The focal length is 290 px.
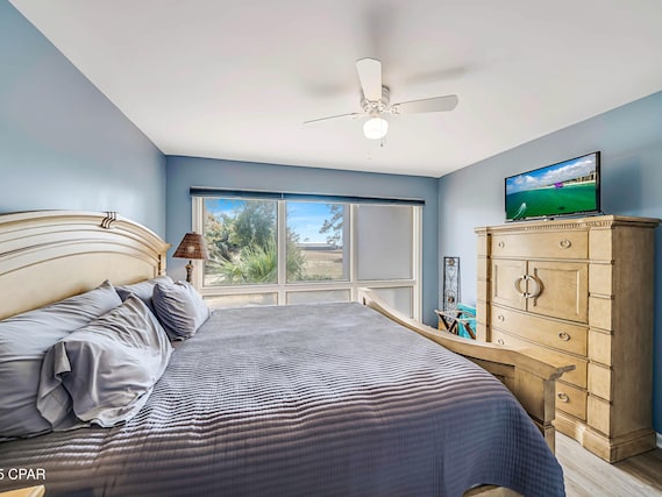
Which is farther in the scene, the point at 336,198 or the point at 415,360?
the point at 336,198

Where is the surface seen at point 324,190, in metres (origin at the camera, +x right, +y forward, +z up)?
(-0.09, 3.83, 0.78)

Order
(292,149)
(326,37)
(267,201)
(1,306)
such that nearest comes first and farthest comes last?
(1,306) < (326,37) < (292,149) < (267,201)

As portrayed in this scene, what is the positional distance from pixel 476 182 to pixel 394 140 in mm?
1454

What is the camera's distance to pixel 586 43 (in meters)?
1.48

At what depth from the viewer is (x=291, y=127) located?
2549mm

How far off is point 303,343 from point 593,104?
8.92ft

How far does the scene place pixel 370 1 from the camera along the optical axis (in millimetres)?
1244

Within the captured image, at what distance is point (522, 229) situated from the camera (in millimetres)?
2368

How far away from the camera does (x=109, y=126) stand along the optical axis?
2113mm

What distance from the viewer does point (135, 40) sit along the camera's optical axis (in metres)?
1.49

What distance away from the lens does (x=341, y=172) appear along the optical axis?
3903 mm

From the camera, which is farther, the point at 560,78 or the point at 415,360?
the point at 560,78

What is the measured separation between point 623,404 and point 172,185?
443cm

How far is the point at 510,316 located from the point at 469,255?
4.42 feet

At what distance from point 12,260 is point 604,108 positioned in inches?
148

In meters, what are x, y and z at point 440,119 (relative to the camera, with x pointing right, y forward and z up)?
(0.91, 2.38, 1.07)

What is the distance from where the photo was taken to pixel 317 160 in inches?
137

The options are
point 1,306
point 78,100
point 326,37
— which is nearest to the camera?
point 1,306

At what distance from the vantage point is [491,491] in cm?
112

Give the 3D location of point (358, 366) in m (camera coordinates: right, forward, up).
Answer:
(0.13, 1.30, -0.53)

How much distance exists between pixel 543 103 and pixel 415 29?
1.37 meters

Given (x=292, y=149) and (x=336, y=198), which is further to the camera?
(x=336, y=198)
